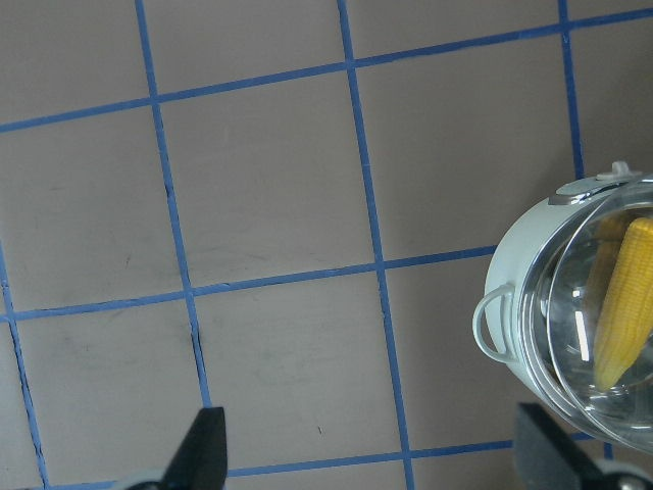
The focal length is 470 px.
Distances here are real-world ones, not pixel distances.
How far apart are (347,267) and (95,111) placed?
36.6 cm

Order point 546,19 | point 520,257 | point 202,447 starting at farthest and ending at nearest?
1. point 546,19
2. point 520,257
3. point 202,447

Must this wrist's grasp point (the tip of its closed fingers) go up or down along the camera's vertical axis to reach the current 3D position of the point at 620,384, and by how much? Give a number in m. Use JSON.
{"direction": "down", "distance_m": 0.086}

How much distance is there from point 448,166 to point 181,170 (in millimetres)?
323

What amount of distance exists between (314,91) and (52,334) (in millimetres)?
458

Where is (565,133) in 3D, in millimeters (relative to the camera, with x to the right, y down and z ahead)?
(268, -127, 539)

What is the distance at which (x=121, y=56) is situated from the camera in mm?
573

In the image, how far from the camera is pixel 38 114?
58.8 centimetres

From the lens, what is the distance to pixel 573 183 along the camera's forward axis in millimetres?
490

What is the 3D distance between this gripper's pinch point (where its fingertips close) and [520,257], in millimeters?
352

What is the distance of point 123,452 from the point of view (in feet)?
2.032

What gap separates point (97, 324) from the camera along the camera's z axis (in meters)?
0.606

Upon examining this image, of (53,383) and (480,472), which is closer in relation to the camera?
(480,472)

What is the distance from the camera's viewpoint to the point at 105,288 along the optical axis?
60.1 centimetres

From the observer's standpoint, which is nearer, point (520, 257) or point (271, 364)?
point (520, 257)

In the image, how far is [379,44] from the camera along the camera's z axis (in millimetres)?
547

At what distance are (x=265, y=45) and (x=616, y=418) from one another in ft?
1.804

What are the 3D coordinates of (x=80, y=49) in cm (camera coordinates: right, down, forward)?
(-30.8, -23.9, 57.6)

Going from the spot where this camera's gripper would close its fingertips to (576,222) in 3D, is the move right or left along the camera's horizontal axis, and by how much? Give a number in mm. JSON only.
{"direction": "right", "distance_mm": 212}

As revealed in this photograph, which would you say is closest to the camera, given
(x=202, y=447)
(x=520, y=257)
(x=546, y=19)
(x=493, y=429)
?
(x=202, y=447)

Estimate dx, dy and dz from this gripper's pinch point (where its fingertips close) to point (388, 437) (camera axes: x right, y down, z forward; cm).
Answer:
(5.9, 18.2, 42.7)

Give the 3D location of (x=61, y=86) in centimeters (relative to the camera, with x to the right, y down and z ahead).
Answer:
(-33.3, -19.5, 58.2)

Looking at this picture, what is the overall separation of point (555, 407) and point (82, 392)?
1.858 ft

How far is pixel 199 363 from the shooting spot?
0.600 metres

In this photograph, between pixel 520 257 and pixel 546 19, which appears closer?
pixel 520 257

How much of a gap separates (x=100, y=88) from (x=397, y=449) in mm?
578

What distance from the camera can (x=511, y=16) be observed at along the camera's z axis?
532 millimetres
